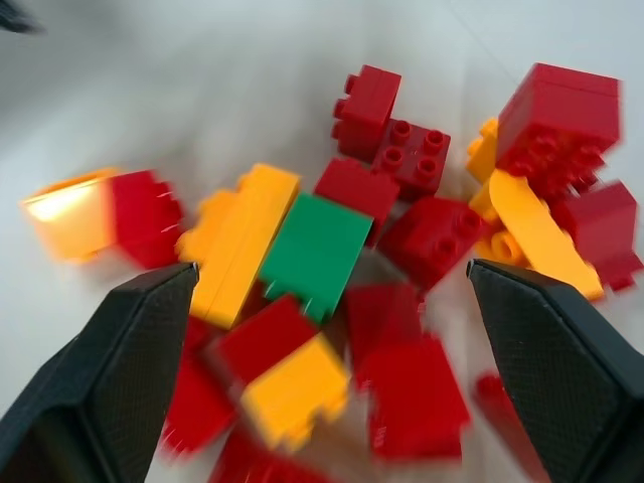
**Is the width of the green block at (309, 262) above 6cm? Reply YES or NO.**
NO

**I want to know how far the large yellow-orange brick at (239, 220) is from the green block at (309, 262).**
2.8cm

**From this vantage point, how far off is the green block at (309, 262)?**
12.5cm

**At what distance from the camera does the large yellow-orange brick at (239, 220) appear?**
13.3cm

